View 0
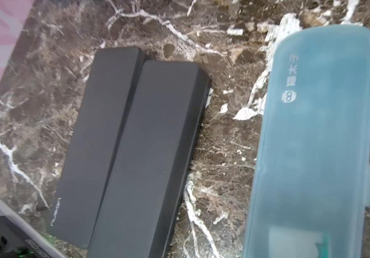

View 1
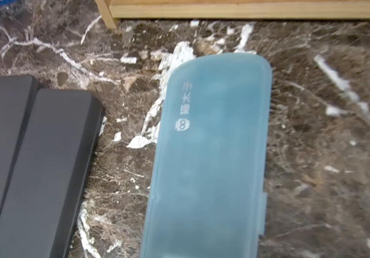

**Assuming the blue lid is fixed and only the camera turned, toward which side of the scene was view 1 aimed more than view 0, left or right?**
Right.

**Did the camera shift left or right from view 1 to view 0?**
Left.

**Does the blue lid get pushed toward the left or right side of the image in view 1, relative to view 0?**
Left.

